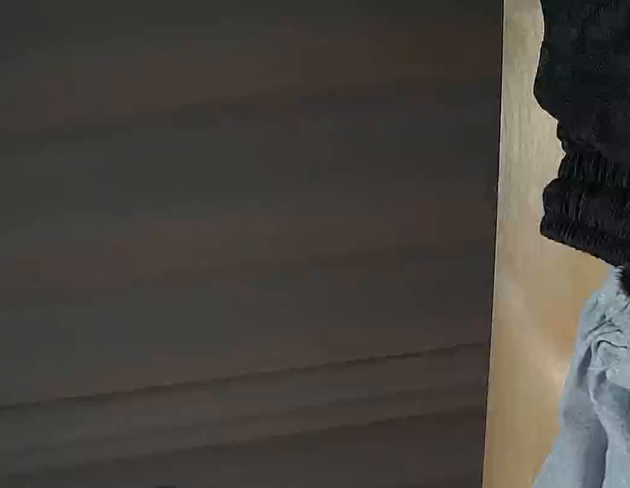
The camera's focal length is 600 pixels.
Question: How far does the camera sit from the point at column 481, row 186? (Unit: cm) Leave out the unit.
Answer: 98.5

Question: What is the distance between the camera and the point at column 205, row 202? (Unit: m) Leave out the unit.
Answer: 0.955

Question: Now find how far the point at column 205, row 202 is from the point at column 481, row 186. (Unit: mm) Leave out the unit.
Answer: 450

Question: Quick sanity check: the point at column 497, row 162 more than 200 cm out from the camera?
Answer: no

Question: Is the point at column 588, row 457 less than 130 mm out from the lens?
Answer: no

